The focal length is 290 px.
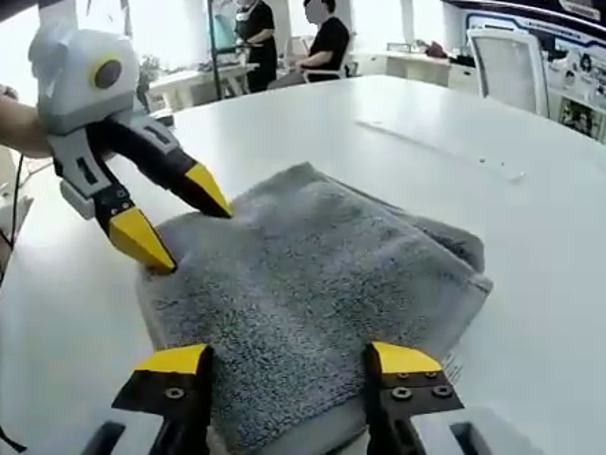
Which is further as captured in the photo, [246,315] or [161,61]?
[161,61]

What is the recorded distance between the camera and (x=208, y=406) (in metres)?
0.086

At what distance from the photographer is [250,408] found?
9.6 centimetres

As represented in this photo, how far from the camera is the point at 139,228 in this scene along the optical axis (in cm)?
15.6

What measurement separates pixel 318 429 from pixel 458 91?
101.8 cm

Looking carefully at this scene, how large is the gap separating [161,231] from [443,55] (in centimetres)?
402.5

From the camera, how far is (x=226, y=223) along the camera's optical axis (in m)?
0.190

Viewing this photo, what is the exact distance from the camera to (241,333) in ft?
0.409

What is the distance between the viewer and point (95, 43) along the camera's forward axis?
4.83 inches

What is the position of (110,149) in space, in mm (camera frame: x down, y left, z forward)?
(-63, 156, 193)

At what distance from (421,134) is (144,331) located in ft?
1.489

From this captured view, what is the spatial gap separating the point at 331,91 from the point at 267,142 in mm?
434

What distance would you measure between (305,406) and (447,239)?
0.395ft

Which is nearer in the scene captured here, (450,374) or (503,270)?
(450,374)

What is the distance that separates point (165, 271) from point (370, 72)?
3492 mm

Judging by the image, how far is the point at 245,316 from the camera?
0.132 m

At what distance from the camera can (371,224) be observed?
0.176 meters

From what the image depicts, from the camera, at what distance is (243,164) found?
1.181ft

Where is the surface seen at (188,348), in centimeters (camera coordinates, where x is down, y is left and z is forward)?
(4.8, 4.4, 10.1)

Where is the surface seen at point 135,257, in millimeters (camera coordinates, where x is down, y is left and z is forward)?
(20, 104, 159)

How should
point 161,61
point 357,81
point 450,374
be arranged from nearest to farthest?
point 450,374
point 357,81
point 161,61

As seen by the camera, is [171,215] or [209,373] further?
[171,215]

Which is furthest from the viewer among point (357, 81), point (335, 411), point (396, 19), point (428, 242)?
point (396, 19)
